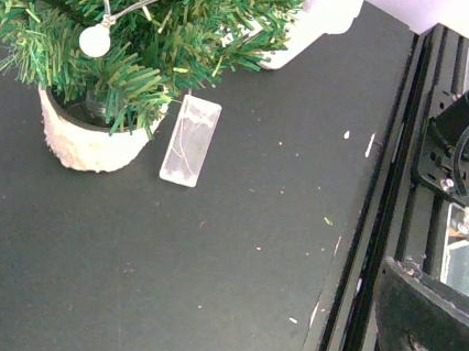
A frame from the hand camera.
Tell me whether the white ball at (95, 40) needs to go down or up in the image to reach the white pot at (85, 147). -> Down.
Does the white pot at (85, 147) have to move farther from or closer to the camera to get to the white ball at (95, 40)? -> Closer.
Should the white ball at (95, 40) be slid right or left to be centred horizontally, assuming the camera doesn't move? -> Right.
